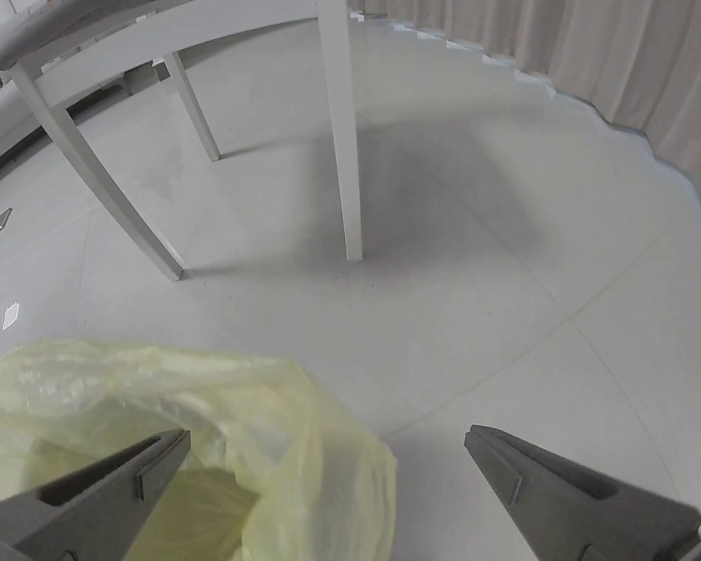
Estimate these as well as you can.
Q: Judge whether the spot at (x=490, y=162) lies more than 20cm away from the camera. Answer yes or no.
A: yes
Q: If I drew a straight line from the spot at (x=261, y=125) to the spot at (x=385, y=139), how long would it be? Tell me briefly.
A: roughly 36.8cm
Q: Distance of the spot at (x=153, y=219) from the lens? Tell me briefly.
A: 60.5cm or so.
